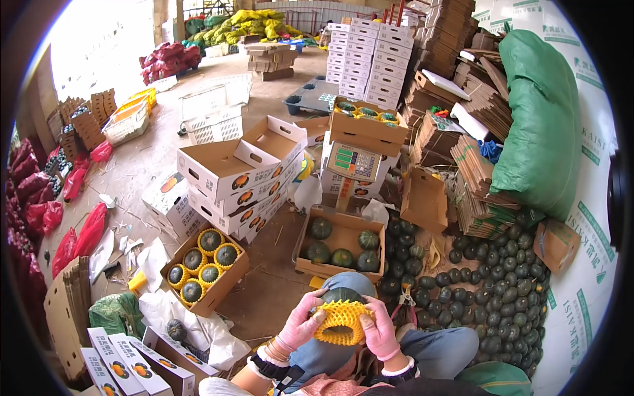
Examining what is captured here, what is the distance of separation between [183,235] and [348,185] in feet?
2.822

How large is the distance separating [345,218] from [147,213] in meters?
1.100

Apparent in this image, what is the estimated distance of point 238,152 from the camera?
2.928 ft

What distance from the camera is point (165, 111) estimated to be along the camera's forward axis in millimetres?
1774

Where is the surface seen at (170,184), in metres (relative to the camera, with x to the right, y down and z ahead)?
(-0.674, -0.076, 0.789)

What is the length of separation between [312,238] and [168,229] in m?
0.707

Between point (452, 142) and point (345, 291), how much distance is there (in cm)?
114.5

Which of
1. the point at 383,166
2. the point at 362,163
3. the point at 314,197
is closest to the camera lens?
the point at 362,163

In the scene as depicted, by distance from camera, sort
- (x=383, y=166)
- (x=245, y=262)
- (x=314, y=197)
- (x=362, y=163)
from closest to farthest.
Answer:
(x=245, y=262)
(x=362, y=163)
(x=383, y=166)
(x=314, y=197)

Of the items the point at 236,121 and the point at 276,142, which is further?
the point at 236,121

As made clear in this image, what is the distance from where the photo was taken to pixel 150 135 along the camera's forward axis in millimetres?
1555

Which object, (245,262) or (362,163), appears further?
(362,163)

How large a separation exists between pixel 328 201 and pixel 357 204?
187 millimetres

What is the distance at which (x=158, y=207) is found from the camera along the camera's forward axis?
69.6 centimetres

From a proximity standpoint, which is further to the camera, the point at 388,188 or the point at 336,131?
the point at 388,188

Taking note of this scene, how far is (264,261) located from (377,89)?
1.367 meters

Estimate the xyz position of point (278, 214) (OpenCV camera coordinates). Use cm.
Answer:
(-17.9, 7.2, 106.4)

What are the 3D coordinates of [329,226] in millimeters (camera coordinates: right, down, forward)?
(70, 112, 865)

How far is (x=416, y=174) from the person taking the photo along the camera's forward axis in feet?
3.557

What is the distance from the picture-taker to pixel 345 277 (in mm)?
456

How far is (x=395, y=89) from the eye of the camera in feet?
4.032

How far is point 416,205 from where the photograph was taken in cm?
95.9

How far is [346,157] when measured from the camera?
0.867 meters
